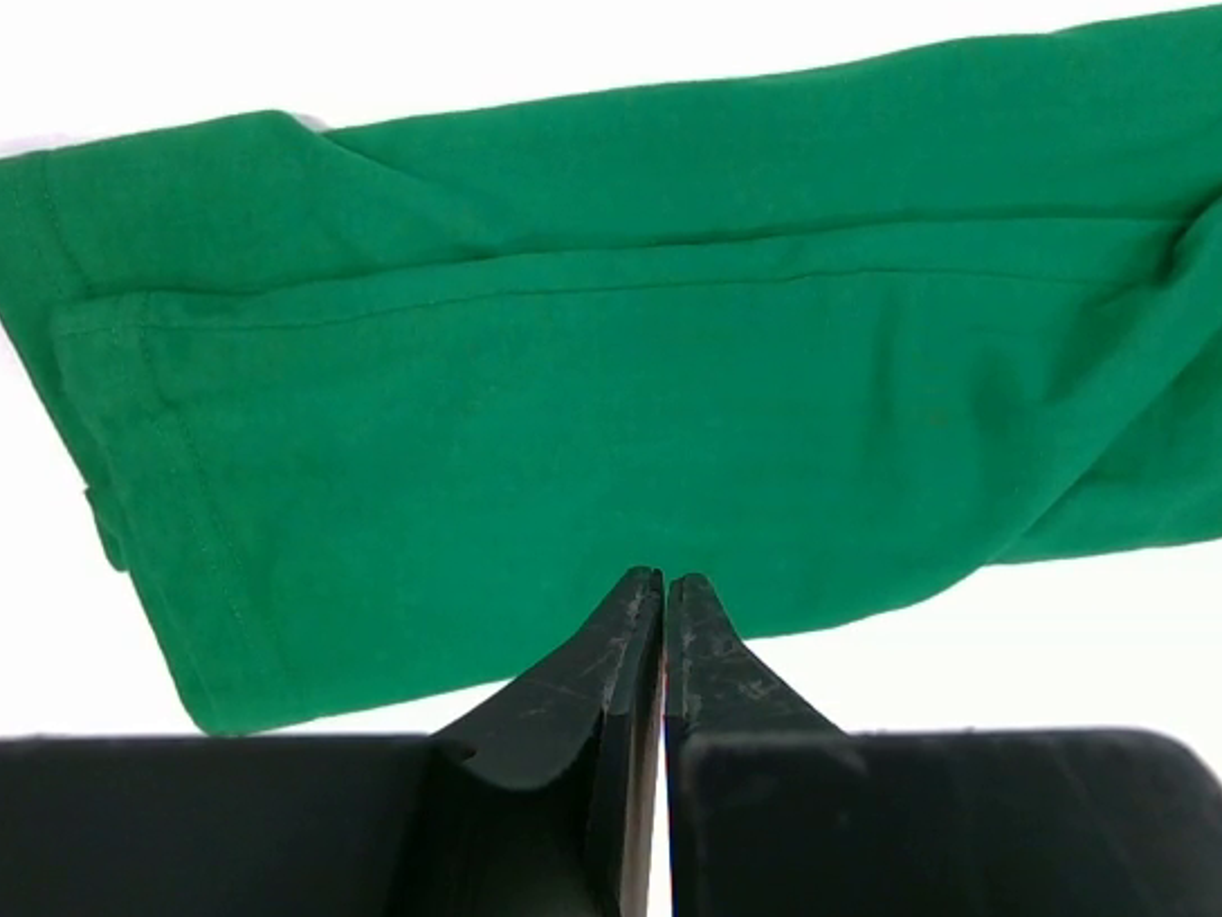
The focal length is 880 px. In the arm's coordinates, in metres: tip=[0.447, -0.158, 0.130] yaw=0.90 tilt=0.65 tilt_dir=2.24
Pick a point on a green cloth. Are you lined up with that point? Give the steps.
Green cloth: at (834, 340)
Where the gripper would land if it went straight down: (621, 446)
Offset right in the picture: about 0.061 m
Offset up in the picture: about 0.028 m
Picture right, in the arm's axes = (cos(yaw), sin(yaw)) = (cos(0.90), sin(0.90)) = (0.622, 0.783)
Picture up, in the arm's axes = (-sin(yaw), cos(yaw)) = (-0.783, 0.622)
Move = offset right * picture right + offset up * picture up = 0.061 * (0.622, 0.783) + 0.028 * (-0.783, 0.622) = (0.016, 0.065) m
Target = tip + move = (0.447, -0.158) + (0.016, 0.065) = (0.463, -0.093) m
Distance to move = sqrt(0.016^2 + 0.065^2) = 0.067 m
Lined up (within 0.02 m)? 0.067 >= 0.02, so no
